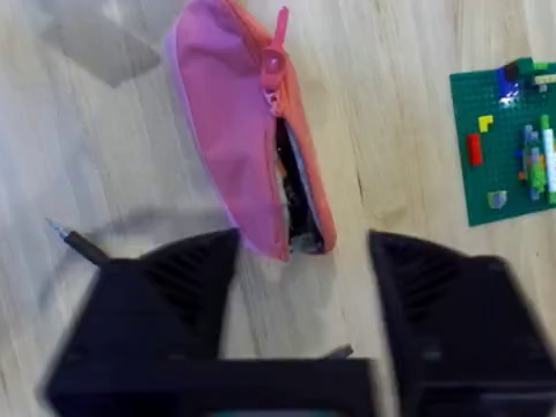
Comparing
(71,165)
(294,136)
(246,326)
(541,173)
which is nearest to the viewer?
(294,136)

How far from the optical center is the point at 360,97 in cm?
40.8

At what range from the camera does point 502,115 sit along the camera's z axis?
17.29 inches

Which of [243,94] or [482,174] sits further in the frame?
[482,174]

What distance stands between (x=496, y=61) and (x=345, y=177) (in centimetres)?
21.3

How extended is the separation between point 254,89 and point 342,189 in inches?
5.63

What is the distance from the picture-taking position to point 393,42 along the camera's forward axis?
41.3 centimetres

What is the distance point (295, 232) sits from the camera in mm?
354

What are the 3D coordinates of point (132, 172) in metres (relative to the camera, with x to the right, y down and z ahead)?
(-0.123, -0.031, 0.368)

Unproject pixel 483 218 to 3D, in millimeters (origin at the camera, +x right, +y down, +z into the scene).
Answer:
(220, 11, 442)

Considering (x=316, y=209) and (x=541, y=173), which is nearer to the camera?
(x=316, y=209)

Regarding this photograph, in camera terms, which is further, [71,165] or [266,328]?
[266,328]

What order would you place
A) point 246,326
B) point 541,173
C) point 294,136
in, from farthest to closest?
point 541,173 > point 246,326 > point 294,136

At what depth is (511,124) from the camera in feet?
1.45

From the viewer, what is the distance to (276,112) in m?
0.30

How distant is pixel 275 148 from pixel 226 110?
0.05 m

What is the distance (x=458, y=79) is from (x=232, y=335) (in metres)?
0.34

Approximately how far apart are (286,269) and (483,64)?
11.78 inches

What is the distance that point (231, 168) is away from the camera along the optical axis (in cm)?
33.2

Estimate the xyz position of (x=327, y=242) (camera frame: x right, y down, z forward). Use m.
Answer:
(0.039, 0.027, 0.334)

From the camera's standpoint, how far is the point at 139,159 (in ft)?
1.21

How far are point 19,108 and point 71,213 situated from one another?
0.09m

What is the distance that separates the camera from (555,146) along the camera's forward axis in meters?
0.43
